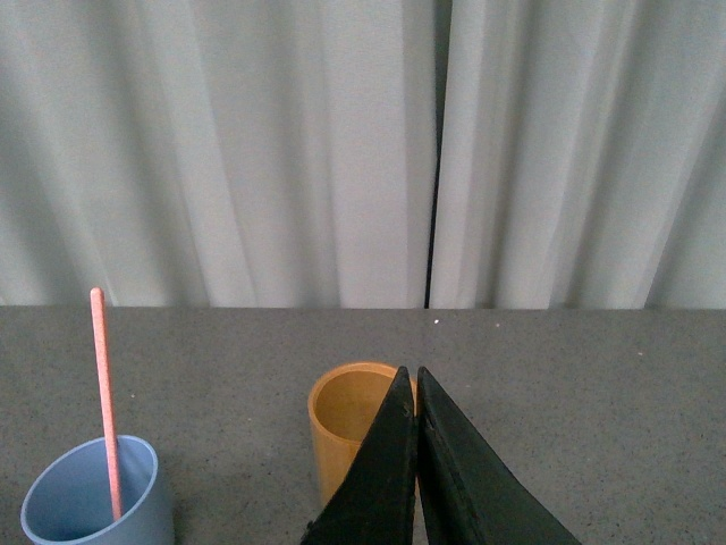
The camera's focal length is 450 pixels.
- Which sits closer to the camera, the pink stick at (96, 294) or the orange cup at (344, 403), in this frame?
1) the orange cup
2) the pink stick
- 2)
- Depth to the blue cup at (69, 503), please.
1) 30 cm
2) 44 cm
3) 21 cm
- 1)
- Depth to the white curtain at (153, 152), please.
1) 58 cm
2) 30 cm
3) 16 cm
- 1)
